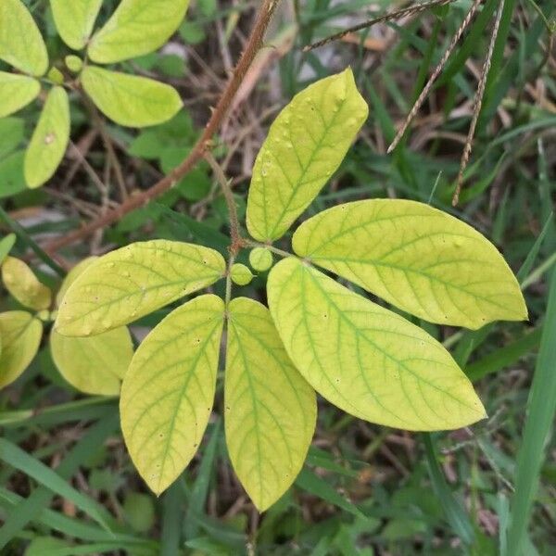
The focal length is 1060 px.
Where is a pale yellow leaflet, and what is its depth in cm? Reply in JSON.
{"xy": [368, 354], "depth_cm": 18.5}
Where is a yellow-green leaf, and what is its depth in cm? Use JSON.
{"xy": [415, 260], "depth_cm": 18.7}
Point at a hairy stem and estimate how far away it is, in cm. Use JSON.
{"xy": [229, 203], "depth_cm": 20.1}
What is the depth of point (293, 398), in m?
0.19
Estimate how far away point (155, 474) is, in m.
0.19
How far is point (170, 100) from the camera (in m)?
0.23
